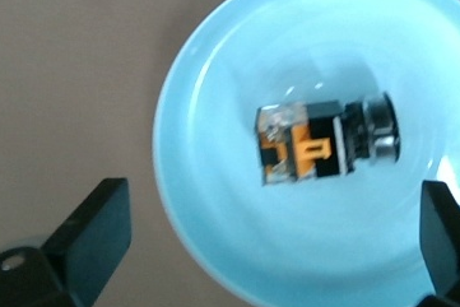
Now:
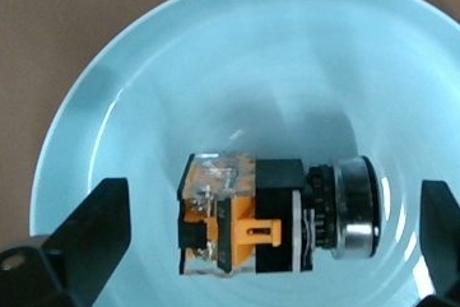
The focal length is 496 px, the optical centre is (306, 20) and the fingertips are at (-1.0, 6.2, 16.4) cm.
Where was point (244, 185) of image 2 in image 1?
[299, 118]
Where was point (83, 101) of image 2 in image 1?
[178, 80]
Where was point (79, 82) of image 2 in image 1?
[173, 68]
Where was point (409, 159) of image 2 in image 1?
[418, 91]
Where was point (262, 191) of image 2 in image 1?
[313, 120]
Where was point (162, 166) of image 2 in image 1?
[239, 118]
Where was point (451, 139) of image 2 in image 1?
[450, 75]
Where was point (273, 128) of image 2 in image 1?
[315, 80]
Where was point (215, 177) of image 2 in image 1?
[279, 117]
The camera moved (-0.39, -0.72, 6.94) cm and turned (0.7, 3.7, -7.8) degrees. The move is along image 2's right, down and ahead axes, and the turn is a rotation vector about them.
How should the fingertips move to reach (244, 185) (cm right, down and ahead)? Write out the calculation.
Match in image 1: (299, 118)
Lens distortion: small
With the camera's turn undone = (299, 118) rotated by (-0.7, -3.7, 7.8) degrees = (253, 121)
Shift in y = 121 - 185 = -64 px
Pixels from centre = 121 - 20 = 101 px
Depth = (focal length · move down - pixels from centre · move ahead) / shift = (496 · (-0.72) - 101 · 6.94) / (-64) = (-357.12 - 700.94) / (-64) = -1058.06 / (-64) = 16.5 cm
Right of the camera = (x - centre x) · depth / focal length = (244 - 306) · 16.5 / 496 = -2.1 cm
Down from the camera = (y - centre y) · depth / focal length = (185 - 20) · 16.5 / 496 = 5.5 cm
Offset = (right, down, depth) - fingertips = (-2.1, 5.5, 16.5) - (-1.0, 6.2, 16.4) = (-1.1, -0.7, 0.1) cm
Between the fingers? yes
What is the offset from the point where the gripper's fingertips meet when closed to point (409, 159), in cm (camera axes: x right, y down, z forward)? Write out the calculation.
Match in image 1: (418, 91)
Lens distortion: small
With the camera's turn undone = (418, 91) rotated by (-0.7, -3.7, 7.8) degrees = (374, 109)
Shift in y = 109 - 159 = -50 px
Pixels from centre = 109 - 20 = 89 px
Depth = (focal length · move down - pixels from centre · move ahead) / shift = (496 · (-0.72) - 89 · 6.94) / (-50) = (-357.12 - 617.66) / (-50) = -974.78 / (-50) = 19.5 cm
Right of the camera = (x - centre x) · depth / focal length = (409 - 306) · 19.5 / 496 = 4.0 cm
Down from the camera = (y - centre y) · depth / focal length = (159 - 20) · 19.5 / 496 = 5.5 cm
Offset = (right, down, depth) - fingertips = (4.0, 5.5, 19.5) - (-1.0, 6.2, 16.4) = (5.0, -0.7, 3.1) cm
Between the fingers? no
